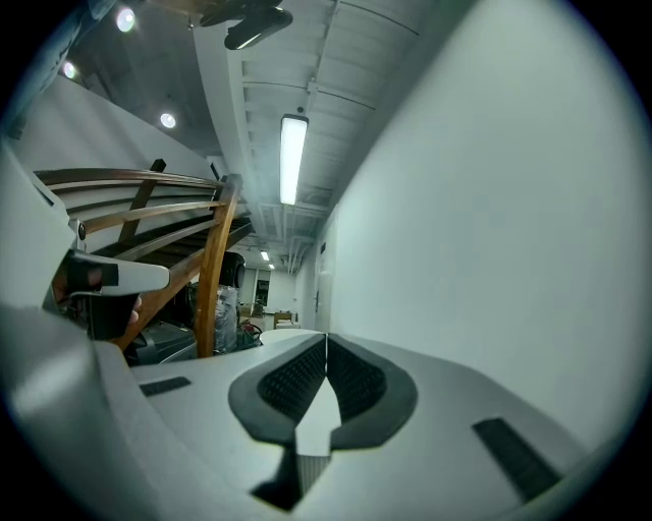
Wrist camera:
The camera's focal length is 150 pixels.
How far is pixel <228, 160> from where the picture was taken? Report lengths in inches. 38.7 in
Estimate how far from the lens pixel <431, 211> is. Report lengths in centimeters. 42.6 cm
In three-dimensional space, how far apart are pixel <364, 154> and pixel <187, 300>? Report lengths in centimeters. 203.4 cm
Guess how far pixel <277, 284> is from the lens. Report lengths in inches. 127.2 in
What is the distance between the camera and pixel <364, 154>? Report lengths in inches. 34.3 in
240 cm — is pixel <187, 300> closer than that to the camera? Yes
